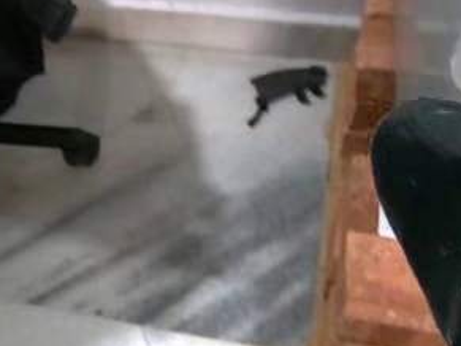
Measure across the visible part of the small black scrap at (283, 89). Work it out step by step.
Physical span ≈ 12.5 cm
Opposite edges: (256, 101), (326, 72)
Apparent span = √((326 - 256)² + (101 - 72)²) = 76 px
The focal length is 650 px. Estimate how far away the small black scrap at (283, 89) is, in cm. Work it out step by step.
Distance = focal length · physical span / apparent span = 650 · 12.5 / 76 = 106.9 cm
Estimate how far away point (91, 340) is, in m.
0.812
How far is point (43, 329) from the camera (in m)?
0.826
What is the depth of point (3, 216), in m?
0.930
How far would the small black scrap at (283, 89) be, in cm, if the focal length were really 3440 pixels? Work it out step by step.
Distance = focal length · physical span / apparent span = 3440 · 12.5 / 76 = 565.8 cm
